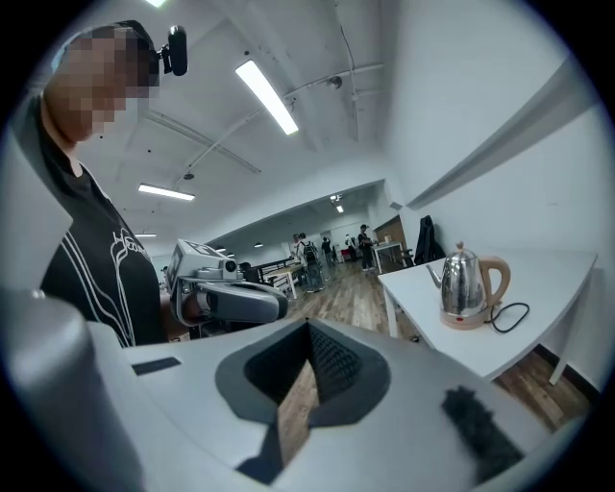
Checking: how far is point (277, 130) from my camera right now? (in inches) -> Its depth is about 89.0 inches.
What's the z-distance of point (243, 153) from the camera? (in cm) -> Roughly 261.5 centimetres.
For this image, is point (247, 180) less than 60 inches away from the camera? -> nope
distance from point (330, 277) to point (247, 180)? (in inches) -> Around 154.8 inches.
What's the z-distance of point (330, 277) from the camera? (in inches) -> Approximately 191.6 inches.
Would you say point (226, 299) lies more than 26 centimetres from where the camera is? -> nope
